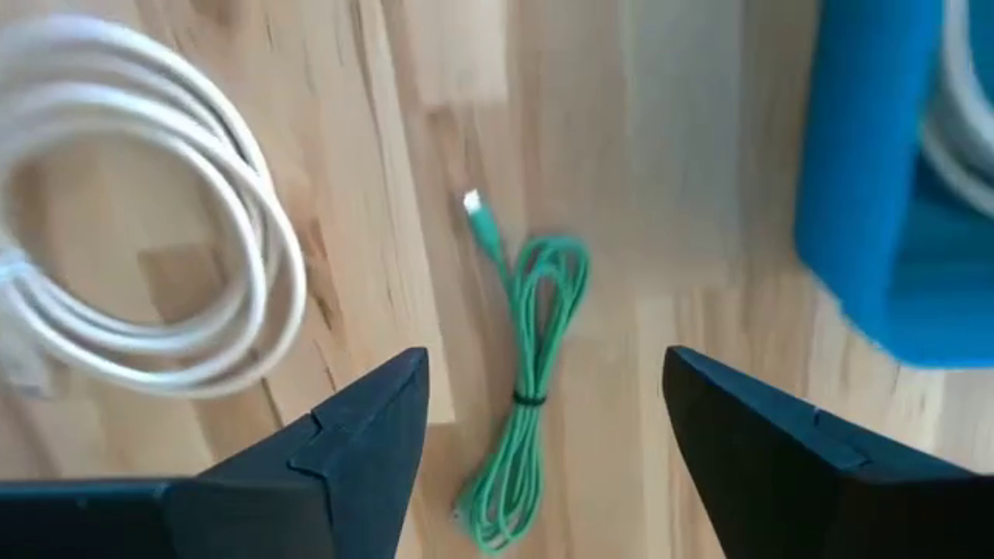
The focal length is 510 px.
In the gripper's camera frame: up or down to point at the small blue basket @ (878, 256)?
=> Up.
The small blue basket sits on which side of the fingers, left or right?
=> Right.
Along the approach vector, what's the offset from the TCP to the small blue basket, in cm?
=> 4.2 centimeters.
